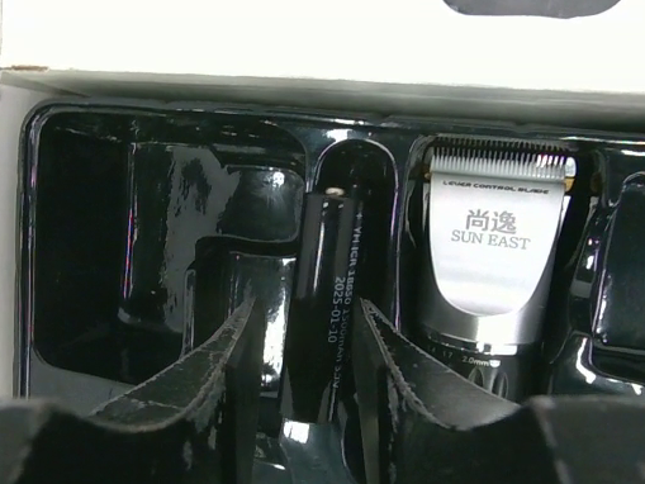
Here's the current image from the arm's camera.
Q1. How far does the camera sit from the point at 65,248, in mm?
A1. about 185 mm

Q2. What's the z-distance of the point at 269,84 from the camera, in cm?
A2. about 14.3 cm

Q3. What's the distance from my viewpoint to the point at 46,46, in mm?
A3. about 159 mm

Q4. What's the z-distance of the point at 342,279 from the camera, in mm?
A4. about 148 mm

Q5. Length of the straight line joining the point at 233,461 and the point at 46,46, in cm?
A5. about 14.3 cm

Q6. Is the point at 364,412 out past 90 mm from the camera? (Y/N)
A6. Y

